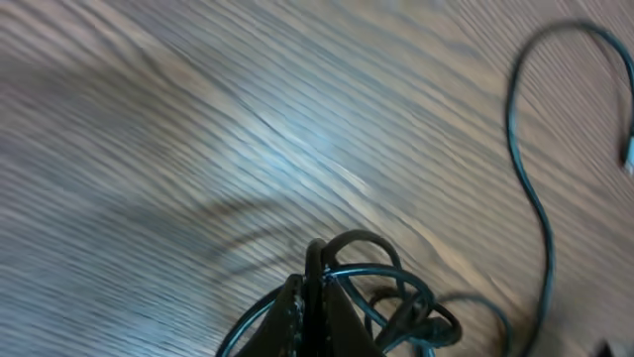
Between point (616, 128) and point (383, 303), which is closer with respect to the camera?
point (383, 303)

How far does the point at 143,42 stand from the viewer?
150 mm

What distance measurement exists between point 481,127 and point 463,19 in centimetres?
7.3

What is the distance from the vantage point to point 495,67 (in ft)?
0.732

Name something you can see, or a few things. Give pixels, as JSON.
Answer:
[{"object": "cables", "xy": [367, 273]}]

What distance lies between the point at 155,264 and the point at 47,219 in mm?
50

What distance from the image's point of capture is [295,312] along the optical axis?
2.77 inches

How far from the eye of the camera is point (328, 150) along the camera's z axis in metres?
0.186

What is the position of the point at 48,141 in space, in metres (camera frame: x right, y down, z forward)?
(-0.119, -0.017, 0.141)

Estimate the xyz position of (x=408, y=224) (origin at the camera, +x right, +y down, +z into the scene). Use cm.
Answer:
(5.9, 3.0, 21.0)

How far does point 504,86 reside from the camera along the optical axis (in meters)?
0.227

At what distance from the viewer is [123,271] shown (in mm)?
156

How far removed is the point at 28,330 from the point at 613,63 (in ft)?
1.407

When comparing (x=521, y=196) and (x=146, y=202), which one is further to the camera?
(x=521, y=196)

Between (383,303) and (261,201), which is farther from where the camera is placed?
(383,303)

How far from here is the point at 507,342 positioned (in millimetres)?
252

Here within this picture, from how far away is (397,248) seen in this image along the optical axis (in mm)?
209

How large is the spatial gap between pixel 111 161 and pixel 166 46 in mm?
61
